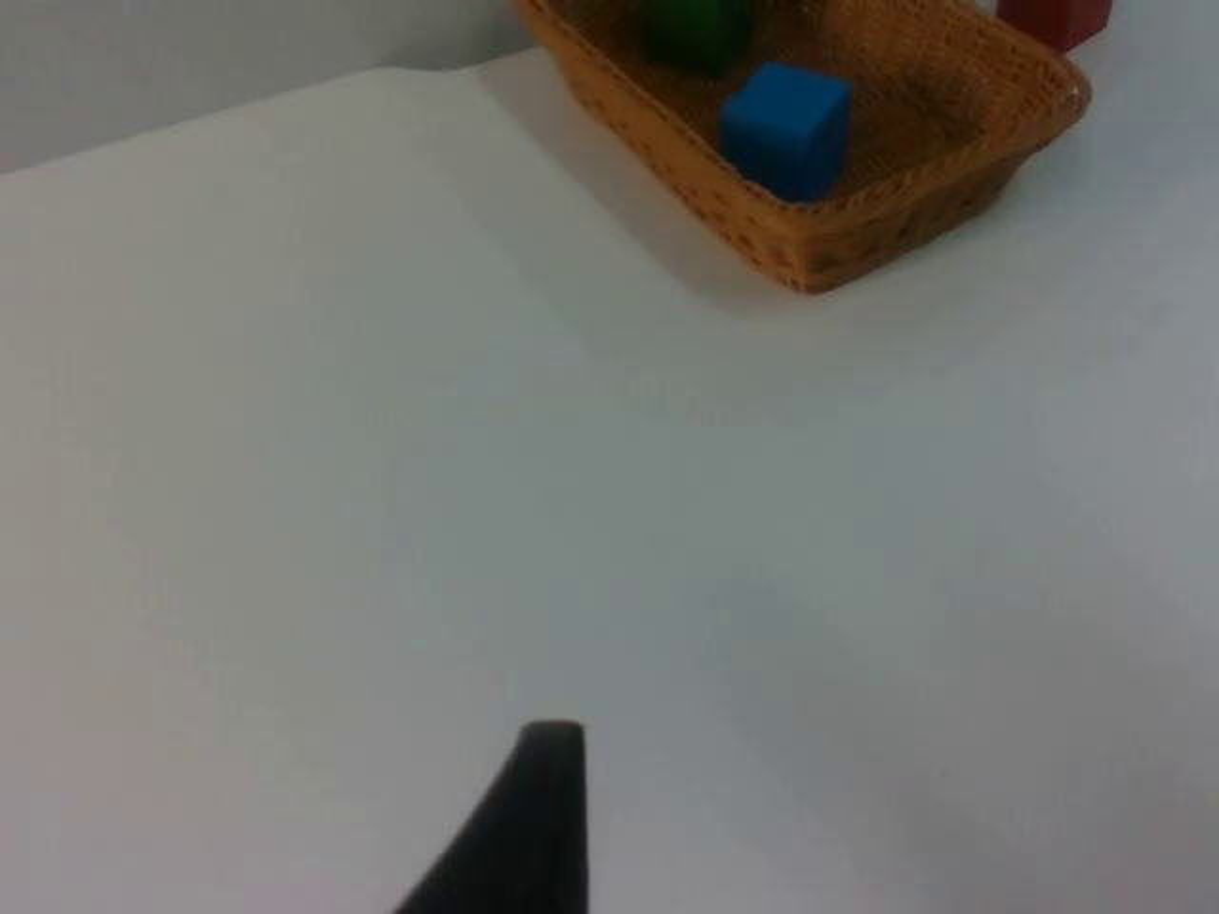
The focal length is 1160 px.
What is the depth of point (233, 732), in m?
0.440
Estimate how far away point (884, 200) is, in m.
0.527
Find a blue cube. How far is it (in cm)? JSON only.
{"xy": [785, 128], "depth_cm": 56.8}
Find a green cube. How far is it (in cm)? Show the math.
Pixel: (699, 37)
Edge pixels: (646, 38), (749, 38)
Size in pixels = 749 - 646 = 103 px
Actual size: about 6.1 cm
Depth = focal length * actual size / size in pixels = 1160 * 6.1 / 103 = 68.7 cm
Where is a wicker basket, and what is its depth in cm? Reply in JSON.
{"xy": [962, 96], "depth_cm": 63.0}
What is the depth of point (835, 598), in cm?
46.8
